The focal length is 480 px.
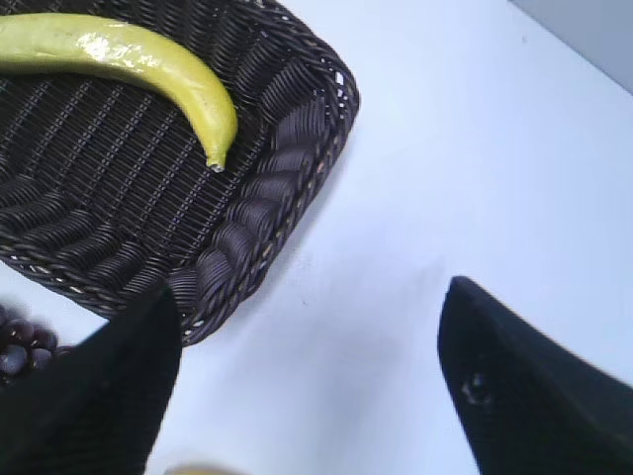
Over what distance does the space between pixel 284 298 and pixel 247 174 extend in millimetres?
97

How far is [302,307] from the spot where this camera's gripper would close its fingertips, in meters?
0.248

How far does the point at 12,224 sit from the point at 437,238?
28.9 centimetres

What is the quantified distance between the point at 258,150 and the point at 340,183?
6.7 centimetres

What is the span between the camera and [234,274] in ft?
0.883

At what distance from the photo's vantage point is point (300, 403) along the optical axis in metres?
0.366

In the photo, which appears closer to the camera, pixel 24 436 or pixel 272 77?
pixel 24 436

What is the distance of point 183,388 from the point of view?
35.2 cm

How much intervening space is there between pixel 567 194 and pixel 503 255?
0.241 ft

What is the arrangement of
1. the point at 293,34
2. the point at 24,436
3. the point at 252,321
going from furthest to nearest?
1. the point at 252,321
2. the point at 293,34
3. the point at 24,436

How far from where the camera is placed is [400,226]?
377 millimetres

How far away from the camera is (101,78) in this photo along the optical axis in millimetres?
352

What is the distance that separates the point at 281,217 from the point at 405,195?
0.142m

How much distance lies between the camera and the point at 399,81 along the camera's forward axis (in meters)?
0.375

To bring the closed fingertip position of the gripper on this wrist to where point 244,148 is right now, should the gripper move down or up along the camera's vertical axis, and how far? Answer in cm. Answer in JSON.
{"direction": "up", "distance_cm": 7.8}

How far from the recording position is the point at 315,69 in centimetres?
29.7

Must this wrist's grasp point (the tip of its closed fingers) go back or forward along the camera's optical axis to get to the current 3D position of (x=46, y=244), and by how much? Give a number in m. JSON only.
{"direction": "forward", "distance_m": 0.164}

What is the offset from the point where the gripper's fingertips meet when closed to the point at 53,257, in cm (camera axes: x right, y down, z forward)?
(-14.4, -0.4, 14.8)

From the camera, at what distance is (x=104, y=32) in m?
0.325

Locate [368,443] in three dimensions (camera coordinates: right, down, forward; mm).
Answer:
(38, 172, 376)

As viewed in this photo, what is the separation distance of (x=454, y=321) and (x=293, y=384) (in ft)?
0.909

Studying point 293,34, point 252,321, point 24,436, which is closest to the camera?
point 24,436

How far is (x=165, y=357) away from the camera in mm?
109

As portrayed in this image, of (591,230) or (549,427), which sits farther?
(591,230)

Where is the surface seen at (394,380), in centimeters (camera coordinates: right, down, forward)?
(5.9, 12.5, 37.8)

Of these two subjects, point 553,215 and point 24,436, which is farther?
point 553,215

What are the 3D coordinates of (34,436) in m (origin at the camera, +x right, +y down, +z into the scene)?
(-0.036, 0.028, 0.062)
